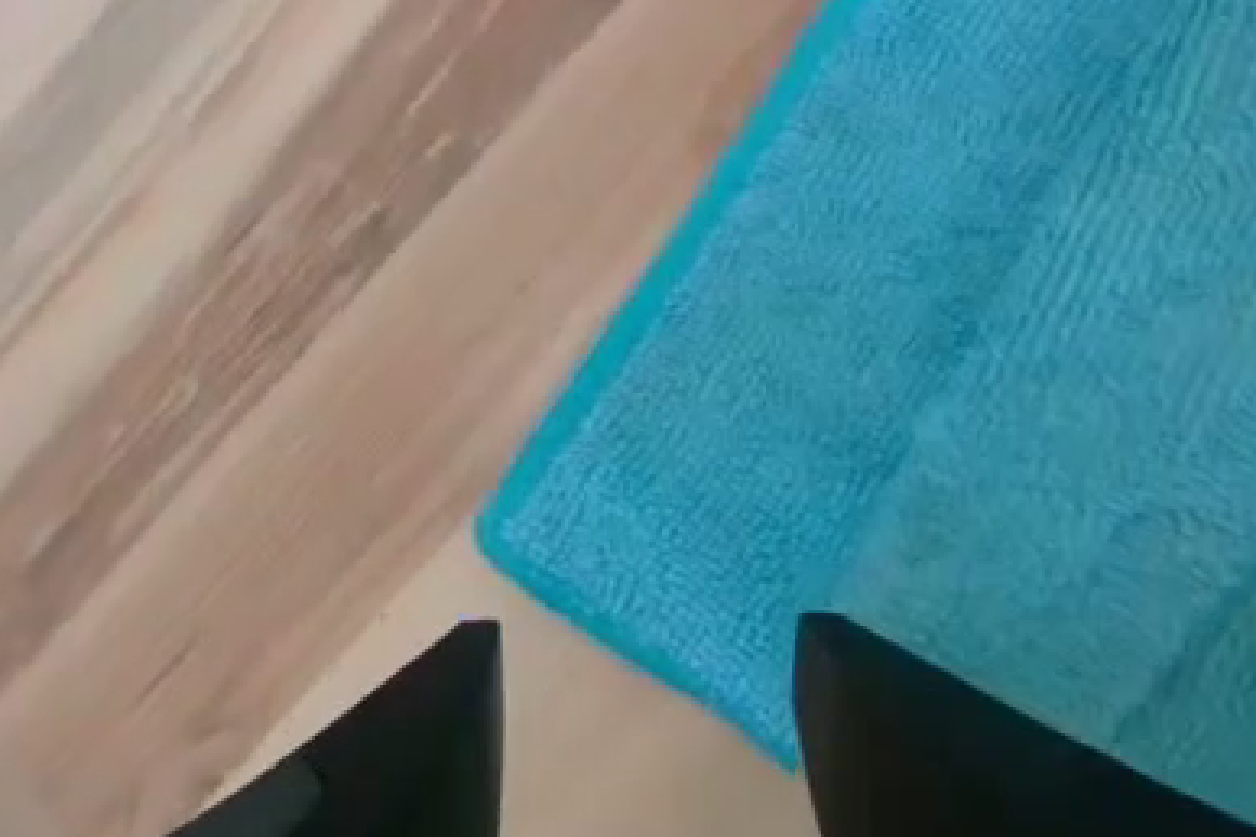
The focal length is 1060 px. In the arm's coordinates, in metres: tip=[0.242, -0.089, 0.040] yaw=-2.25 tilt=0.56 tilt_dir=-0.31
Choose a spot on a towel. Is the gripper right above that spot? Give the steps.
Towel: pixel (1072, 374)
Where the gripper would land: (692, 665)
Offset right in the picture ≈ 0.056 m
Offset up in the picture ≈ 0.042 m
Picture right, in the arm's axes = (cos(yaw), sin(yaw)) = (cos(-2.25), sin(-2.25)) = (-0.628, -0.778)
Picture up, in the arm's axes = (-sin(yaw), cos(yaw)) = (0.778, -0.628)
Move = offset right * picture right + offset up * picture up = 0.056 * (-0.628, -0.778) + 0.042 * (0.778, -0.628) = (-0.002, -0.070) m
New position = tip + move = (0.242, -0.089) + (-0.002, -0.070) = (0.240, -0.159) m
Distance to move = sqrt((-0.002)^2 + (-0.070)^2) = 0.070 m
Lined up (within 0.02 m)? 0.070 >= 0.02, so no
